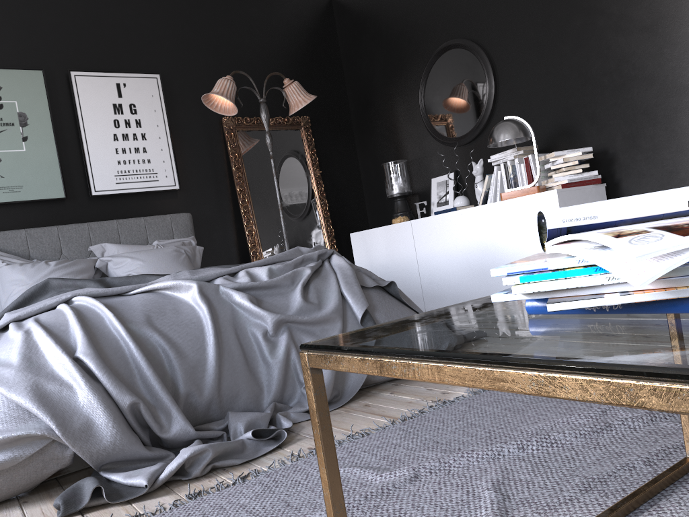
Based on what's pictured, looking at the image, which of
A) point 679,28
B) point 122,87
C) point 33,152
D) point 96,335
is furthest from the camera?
point 122,87

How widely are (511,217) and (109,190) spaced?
3.33m

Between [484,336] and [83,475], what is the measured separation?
2159 mm

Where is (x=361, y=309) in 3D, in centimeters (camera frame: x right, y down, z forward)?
(9, 19, 299)

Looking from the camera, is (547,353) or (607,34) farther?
(607,34)

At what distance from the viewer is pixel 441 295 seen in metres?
4.95

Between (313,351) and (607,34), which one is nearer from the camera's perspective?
(313,351)

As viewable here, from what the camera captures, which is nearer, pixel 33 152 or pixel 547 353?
pixel 547 353

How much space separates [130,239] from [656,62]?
4172 millimetres

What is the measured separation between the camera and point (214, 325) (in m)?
2.67

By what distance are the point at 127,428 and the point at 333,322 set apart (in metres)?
1.08

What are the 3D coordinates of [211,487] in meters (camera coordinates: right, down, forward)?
(-0.44, 0.72, 1.99)

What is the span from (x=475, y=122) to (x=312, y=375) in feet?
15.3

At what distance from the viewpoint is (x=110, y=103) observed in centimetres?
517

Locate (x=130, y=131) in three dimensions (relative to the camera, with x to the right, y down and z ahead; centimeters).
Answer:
(-188, -122, 524)

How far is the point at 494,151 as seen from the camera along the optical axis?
16.7ft

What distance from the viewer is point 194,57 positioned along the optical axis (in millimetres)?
5679

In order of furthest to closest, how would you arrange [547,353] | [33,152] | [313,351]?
[33,152] > [313,351] > [547,353]

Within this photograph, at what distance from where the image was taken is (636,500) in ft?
4.49

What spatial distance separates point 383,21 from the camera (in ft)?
19.6

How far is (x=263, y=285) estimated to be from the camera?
293 centimetres

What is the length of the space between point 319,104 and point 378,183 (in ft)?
3.48

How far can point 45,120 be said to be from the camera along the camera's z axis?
487 cm
